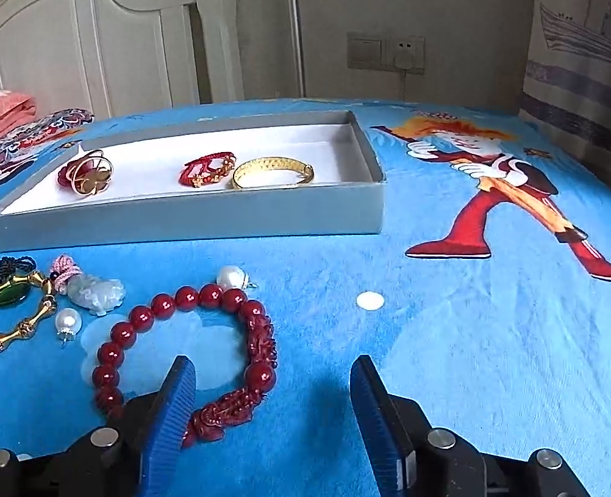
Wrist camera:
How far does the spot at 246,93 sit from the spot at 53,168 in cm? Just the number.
67.8
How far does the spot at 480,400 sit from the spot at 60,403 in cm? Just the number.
16.7
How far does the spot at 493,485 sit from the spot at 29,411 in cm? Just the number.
16.8
